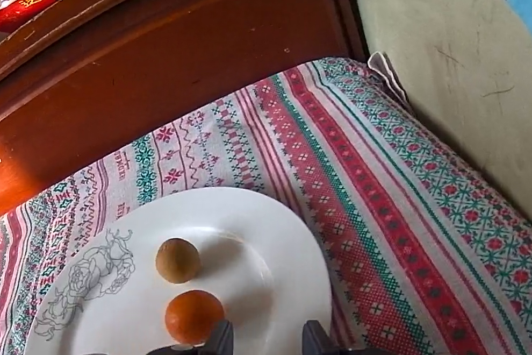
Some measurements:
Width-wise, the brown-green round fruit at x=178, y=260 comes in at 2.6 cm.
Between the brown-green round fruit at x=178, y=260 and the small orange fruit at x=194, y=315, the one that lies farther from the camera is the brown-green round fruit.
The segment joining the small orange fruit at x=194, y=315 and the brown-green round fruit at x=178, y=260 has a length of 4.7 cm.
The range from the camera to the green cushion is 18.7 cm.
